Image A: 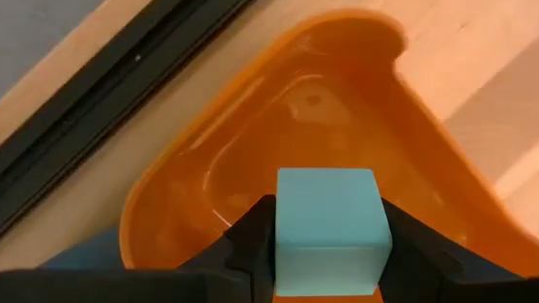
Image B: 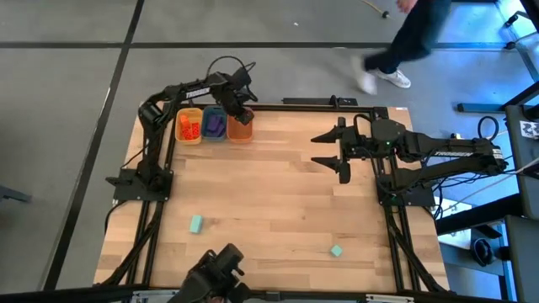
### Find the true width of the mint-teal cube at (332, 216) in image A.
Approx. 29 mm.

